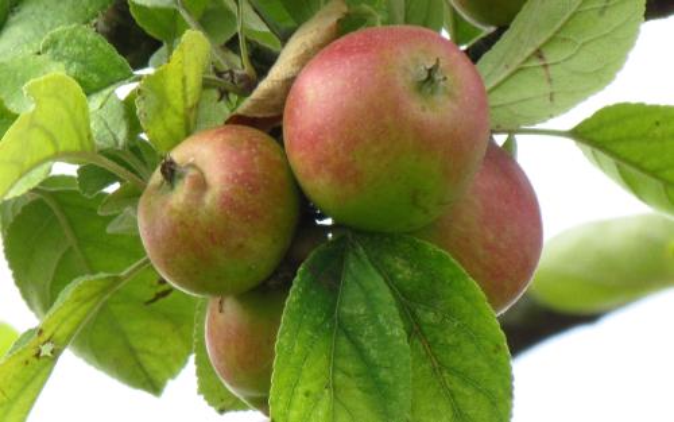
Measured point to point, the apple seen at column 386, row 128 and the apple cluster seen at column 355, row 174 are 2 cm apart.
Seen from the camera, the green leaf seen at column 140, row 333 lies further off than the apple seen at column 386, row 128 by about 22 cm.
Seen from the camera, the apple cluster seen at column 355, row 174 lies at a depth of 71 cm.
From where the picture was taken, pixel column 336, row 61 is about 72 cm away.
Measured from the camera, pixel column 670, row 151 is 81 cm away.
